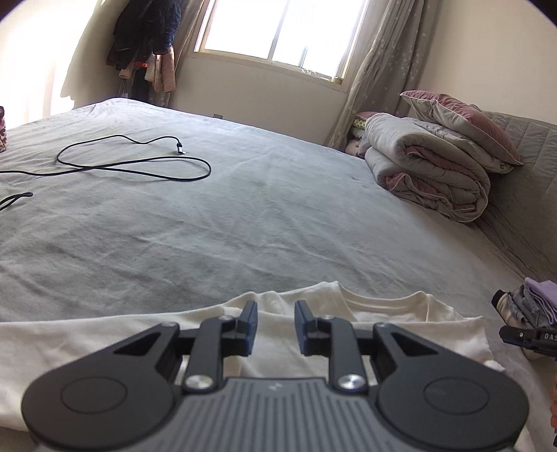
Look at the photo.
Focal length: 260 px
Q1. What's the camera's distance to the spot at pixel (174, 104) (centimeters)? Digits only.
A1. 200.7

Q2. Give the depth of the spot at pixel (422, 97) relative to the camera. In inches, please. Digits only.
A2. 37.9

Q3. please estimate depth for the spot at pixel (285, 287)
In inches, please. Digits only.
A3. 11.1

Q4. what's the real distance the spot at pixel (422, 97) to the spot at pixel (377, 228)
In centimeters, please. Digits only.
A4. 95.8

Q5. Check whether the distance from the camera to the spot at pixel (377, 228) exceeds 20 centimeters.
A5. yes

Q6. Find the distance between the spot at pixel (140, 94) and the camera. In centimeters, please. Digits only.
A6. 180.0

